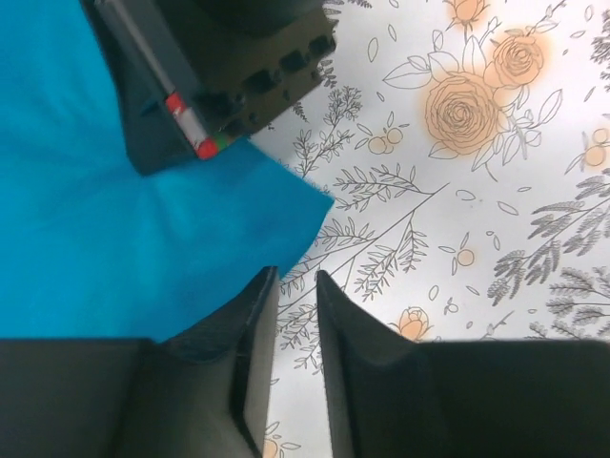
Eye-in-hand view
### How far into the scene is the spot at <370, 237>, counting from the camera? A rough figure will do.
About 8 in.

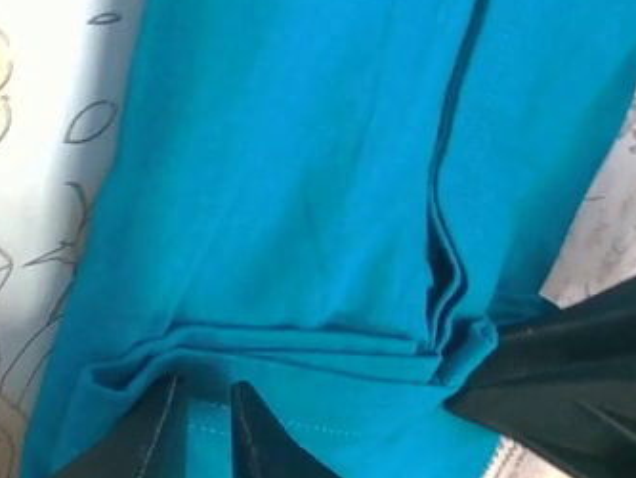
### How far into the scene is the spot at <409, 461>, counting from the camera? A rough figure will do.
About 10 in.

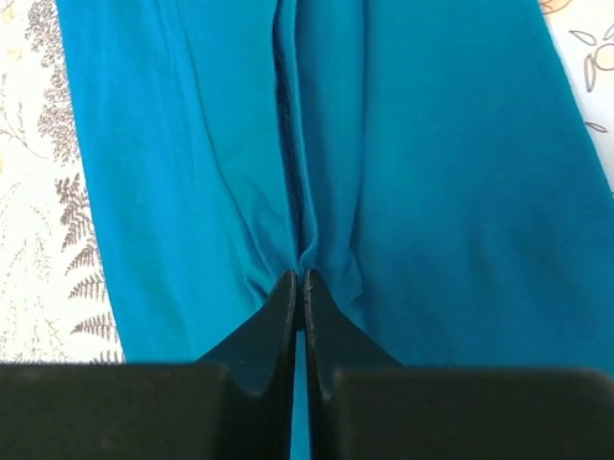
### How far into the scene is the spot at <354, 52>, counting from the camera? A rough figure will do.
About 7 in.

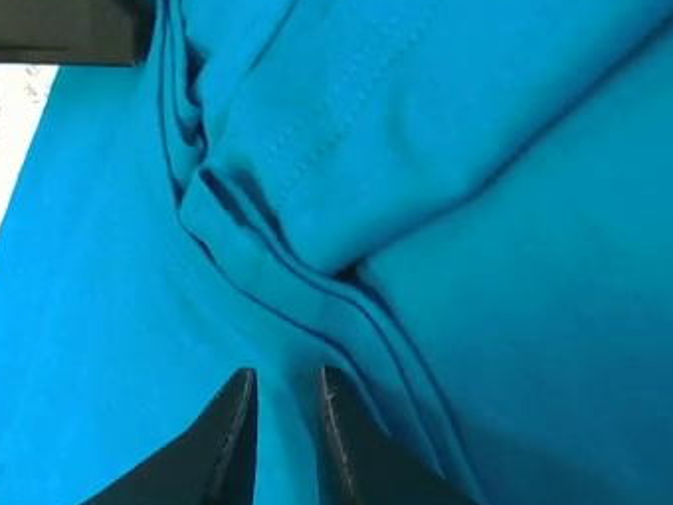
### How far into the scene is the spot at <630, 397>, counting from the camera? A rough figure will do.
About 4 in.

